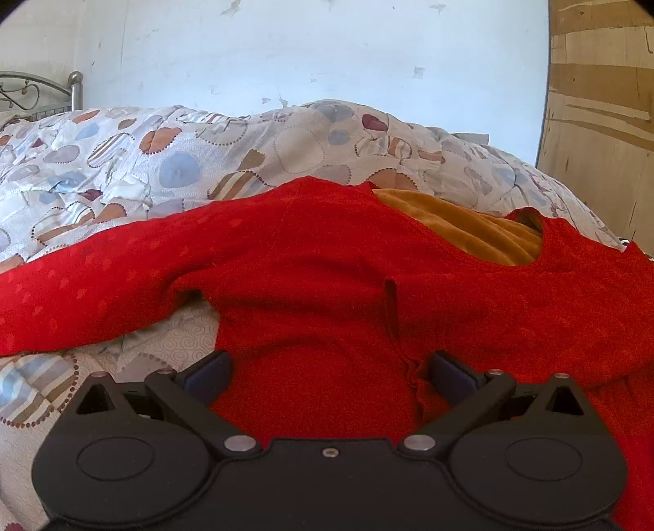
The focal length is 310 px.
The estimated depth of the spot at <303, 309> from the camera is 145 mm.
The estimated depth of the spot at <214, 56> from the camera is 955 mm.
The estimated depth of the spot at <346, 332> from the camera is 132 mm.
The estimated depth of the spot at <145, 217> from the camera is 257 mm.
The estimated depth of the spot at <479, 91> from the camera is 973 mm.
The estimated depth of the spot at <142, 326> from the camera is 155 mm.
